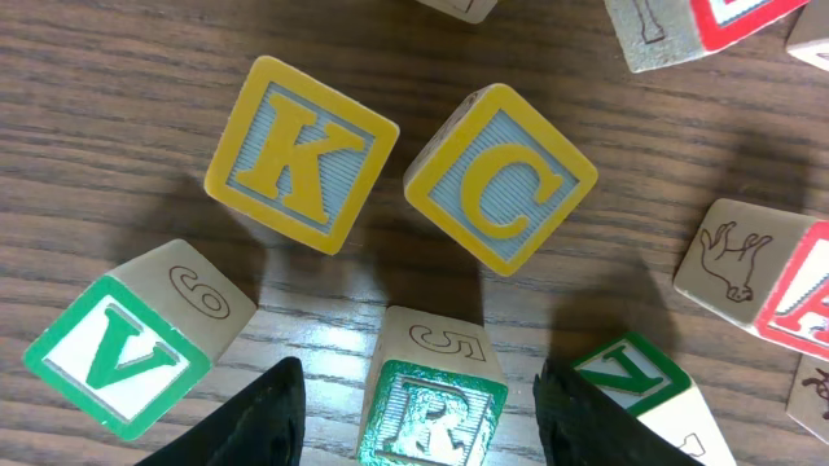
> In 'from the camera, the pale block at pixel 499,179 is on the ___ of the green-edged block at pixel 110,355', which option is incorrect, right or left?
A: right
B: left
B
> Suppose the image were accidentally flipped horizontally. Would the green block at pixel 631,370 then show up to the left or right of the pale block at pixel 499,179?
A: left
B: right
A
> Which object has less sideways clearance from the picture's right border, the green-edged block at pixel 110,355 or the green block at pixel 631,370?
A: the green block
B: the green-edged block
A
